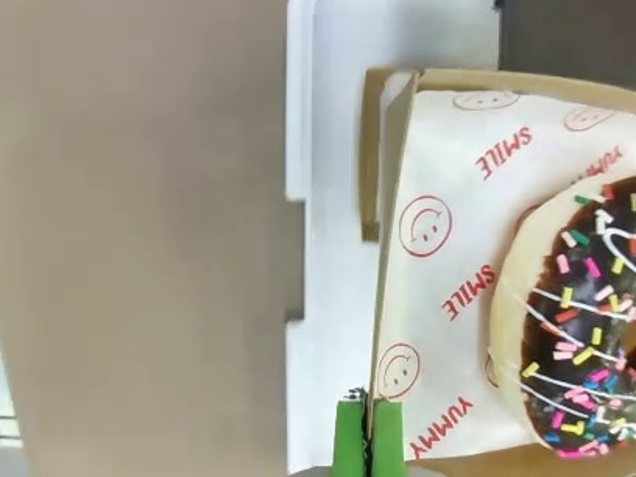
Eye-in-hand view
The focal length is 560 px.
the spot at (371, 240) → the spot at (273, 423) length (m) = 0.189
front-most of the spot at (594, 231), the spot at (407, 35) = spot at (594, 231)
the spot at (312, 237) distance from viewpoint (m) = 0.440
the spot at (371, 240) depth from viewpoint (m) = 0.456
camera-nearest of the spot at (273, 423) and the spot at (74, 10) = spot at (74, 10)
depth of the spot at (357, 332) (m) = 0.471
